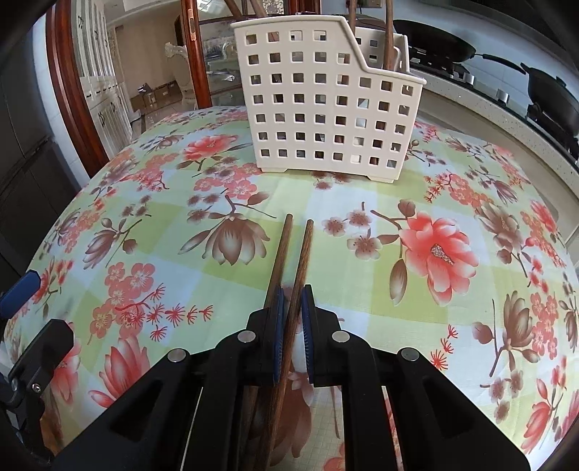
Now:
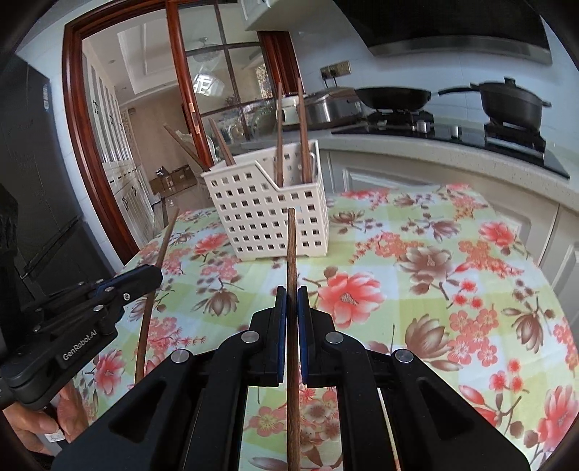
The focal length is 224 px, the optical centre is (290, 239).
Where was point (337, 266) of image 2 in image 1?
[413, 201]
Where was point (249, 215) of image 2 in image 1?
[299, 97]
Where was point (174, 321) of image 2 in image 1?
[151, 272]
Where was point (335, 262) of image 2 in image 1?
[408, 196]
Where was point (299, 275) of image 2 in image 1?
[365, 206]
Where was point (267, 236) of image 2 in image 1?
[319, 136]
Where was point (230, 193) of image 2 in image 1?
[276, 58]
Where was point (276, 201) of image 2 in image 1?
[355, 86]
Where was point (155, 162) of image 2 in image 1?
[138, 79]
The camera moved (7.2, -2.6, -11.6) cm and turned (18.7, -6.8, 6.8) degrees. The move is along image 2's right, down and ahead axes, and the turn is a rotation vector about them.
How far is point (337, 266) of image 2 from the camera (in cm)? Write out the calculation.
Same point in image 1: (413, 201)
Lens distortion: too large to triangulate
Depth by eye ~ 28.7 cm
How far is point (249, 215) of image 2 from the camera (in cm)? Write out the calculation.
Same point in image 1: (299, 97)
Lens distortion: too large to triangulate
Depth by eye ~ 29.7 cm
